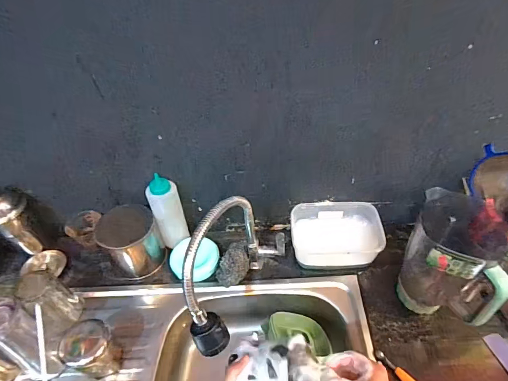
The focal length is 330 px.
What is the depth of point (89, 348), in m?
0.531
